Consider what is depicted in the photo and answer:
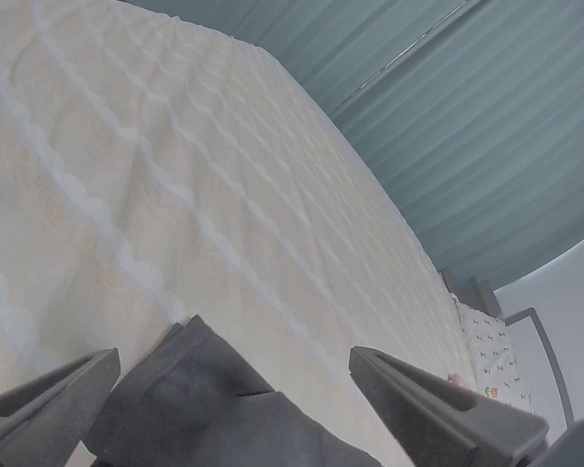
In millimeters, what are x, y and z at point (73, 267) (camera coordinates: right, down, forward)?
(-121, 20, 107)

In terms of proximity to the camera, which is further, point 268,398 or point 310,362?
point 310,362

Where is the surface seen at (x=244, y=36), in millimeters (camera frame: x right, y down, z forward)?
(-225, -1168, 1237)

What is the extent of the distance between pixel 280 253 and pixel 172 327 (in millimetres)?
153

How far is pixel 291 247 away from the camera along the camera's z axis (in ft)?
0.977

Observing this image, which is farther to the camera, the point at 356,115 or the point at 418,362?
the point at 356,115

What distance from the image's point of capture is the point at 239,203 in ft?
0.857

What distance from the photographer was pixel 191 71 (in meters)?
0.340

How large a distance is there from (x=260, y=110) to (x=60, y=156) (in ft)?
1.343

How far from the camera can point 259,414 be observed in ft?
0.492

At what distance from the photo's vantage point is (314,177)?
0.488 m

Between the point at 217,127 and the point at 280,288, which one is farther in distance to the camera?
the point at 217,127

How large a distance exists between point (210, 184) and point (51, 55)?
227 millimetres

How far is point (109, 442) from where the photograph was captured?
0.252 feet

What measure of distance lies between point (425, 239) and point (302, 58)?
1.312 meters

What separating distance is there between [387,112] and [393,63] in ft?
0.848

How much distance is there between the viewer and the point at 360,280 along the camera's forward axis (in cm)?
41.6

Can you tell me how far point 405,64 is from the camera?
3.751ft

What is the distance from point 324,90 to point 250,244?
1.346m

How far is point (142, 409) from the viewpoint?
9.8 cm

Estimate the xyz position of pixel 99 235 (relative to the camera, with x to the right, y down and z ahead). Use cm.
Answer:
(-11.9, 0.2, 12.7)

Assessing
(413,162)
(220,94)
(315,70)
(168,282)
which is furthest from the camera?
(413,162)

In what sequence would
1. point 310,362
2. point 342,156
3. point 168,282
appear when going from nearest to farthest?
point 168,282
point 310,362
point 342,156
